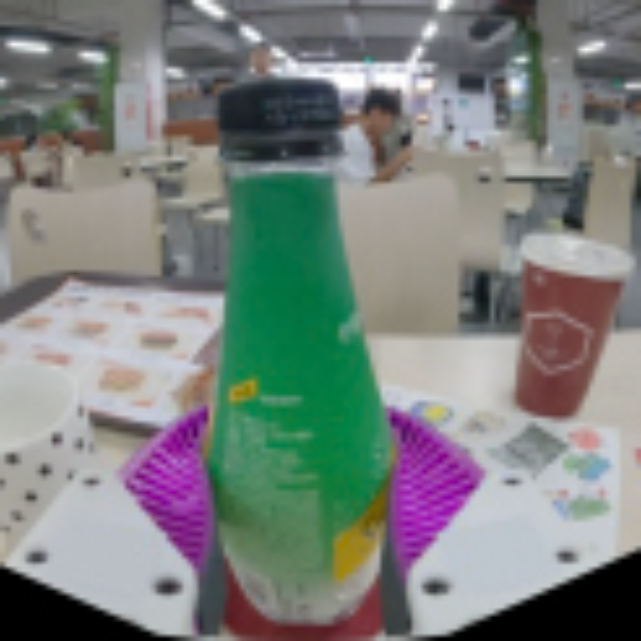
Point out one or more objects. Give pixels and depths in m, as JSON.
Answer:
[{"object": "green plastic bottle", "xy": [299, 362], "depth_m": 0.099}, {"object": "red paper cup", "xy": [570, 320], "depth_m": 0.271}]

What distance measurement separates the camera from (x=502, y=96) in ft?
21.021

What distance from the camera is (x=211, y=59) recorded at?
21.708 feet

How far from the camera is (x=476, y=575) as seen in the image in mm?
194

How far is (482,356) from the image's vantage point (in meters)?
0.406

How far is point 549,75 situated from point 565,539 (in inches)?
280.55

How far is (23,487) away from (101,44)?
805.0 cm

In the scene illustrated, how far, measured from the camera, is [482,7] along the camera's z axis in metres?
5.781

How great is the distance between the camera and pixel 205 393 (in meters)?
0.346

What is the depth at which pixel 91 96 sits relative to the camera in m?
6.407

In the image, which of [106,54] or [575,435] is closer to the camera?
[575,435]

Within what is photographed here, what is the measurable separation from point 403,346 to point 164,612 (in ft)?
1.050

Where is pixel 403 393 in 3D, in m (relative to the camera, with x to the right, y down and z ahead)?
(0.066, 0.060, 0.357)

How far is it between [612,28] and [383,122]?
6.158 m

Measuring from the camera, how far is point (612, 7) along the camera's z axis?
455.4cm

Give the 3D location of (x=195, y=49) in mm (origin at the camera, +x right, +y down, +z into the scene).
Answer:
(-2132, -4505, 6500)

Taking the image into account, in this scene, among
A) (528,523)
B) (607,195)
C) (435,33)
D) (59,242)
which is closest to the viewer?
(528,523)

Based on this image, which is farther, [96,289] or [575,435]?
[96,289]
